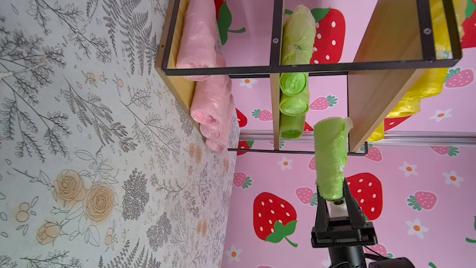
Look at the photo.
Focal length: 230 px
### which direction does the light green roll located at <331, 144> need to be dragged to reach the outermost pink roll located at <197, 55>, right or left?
Left.

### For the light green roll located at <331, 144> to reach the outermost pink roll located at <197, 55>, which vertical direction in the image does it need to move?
Up.

